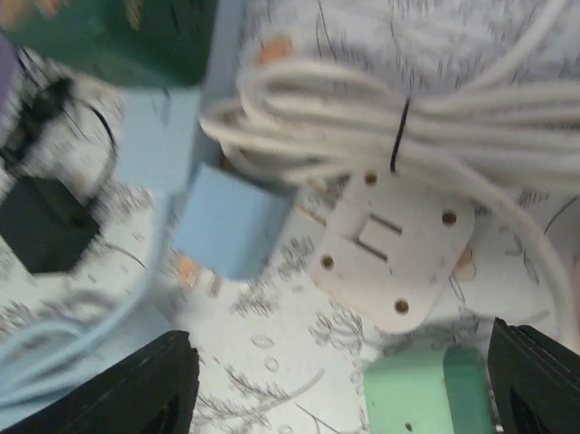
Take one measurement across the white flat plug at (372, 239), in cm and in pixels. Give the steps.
Real size: about 5.5 cm
Edges: (329, 217), (448, 278)
Size in the image = sqrt((448 - 329)^2 + (278 - 217)^2) = 134 px
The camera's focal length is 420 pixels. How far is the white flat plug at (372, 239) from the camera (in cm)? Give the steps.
Depth = focal length * real size / size in the image = 420 * 5.5 / 134 = 17.2 cm
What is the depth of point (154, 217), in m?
0.206
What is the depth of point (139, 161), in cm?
19.9
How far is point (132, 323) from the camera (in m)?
0.207
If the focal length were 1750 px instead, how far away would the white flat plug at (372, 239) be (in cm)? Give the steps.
Depth = focal length * real size / size in the image = 1750 * 5.5 / 134 = 71.8 cm
